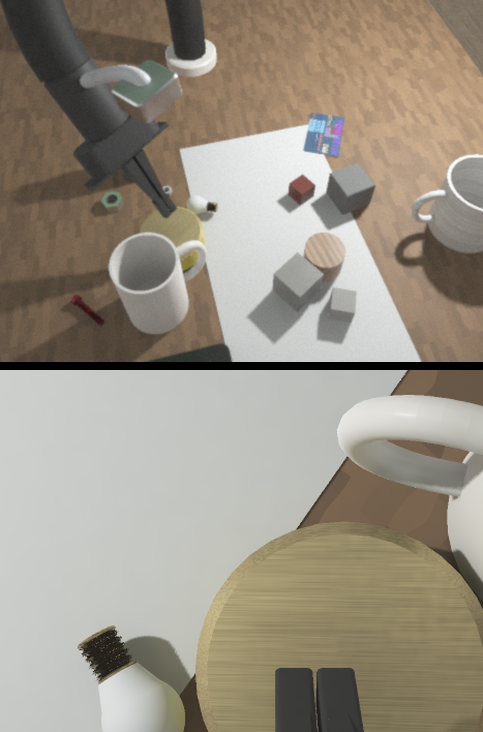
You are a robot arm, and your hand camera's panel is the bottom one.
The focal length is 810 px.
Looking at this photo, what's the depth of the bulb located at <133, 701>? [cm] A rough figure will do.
About 24 centimeters.
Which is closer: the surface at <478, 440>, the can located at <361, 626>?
Pretty sure it's the surface at <478, 440>.
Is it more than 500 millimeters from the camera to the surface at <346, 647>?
nope
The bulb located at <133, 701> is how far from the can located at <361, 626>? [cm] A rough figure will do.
They're about 7 centimeters apart.
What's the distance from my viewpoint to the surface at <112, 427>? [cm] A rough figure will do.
About 28 centimeters from the camera.
